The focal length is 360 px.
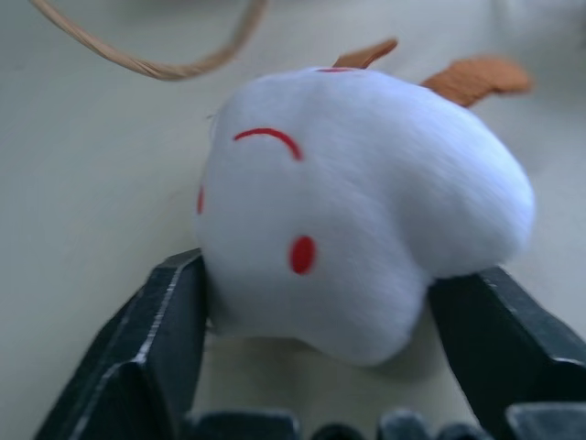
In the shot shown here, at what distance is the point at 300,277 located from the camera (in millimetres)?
75

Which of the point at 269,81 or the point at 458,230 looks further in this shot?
the point at 269,81

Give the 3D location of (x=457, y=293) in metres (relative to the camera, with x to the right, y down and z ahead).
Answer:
(0.036, 0.016, 0.077)

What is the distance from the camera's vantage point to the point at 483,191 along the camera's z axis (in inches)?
2.62

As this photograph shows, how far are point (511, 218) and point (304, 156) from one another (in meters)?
0.042

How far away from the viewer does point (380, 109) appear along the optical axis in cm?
7.6

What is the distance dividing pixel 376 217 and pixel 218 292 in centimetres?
4.1

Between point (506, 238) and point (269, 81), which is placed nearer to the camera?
point (506, 238)

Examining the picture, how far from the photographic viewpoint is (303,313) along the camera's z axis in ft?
0.252

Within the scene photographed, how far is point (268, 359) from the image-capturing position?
9.5cm

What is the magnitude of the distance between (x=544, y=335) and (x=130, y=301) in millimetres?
75

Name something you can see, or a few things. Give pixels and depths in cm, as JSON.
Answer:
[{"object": "white toy", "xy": [357, 197], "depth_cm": 7.2}]

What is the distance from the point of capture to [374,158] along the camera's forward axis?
0.073m

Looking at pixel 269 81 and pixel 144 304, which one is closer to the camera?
pixel 144 304

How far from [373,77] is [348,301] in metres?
0.050

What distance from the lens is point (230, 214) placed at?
85 millimetres

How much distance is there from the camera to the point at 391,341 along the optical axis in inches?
2.81

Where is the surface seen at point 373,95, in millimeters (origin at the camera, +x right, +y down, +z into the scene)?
(18, -27, 79)
